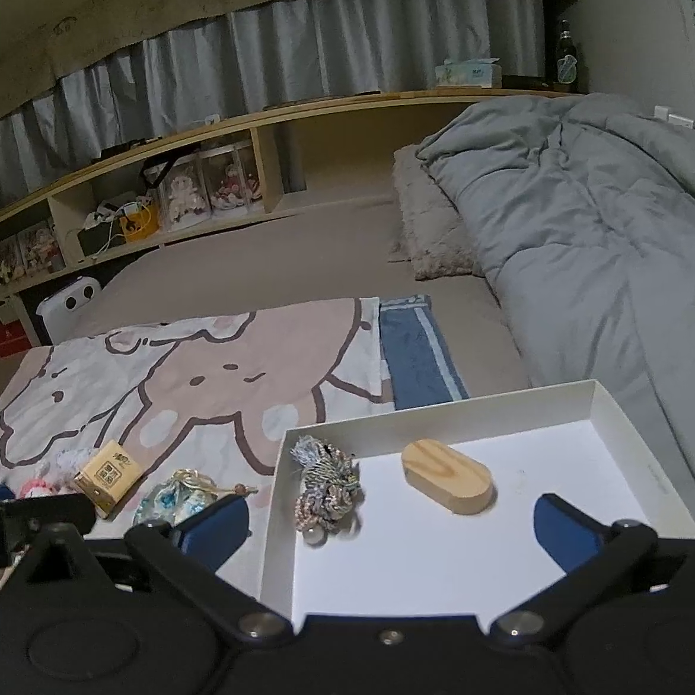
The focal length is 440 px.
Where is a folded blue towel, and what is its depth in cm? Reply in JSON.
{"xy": [415, 363], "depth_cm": 54.7}
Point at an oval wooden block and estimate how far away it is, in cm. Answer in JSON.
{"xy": [448, 478], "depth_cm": 36.9}
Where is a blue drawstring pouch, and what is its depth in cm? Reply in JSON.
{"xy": [175, 502], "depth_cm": 38.5}
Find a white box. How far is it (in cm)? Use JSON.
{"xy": [608, 405], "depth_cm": 38.7}
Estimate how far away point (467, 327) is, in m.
0.648
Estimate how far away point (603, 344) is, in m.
0.428
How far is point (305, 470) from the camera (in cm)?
39.0
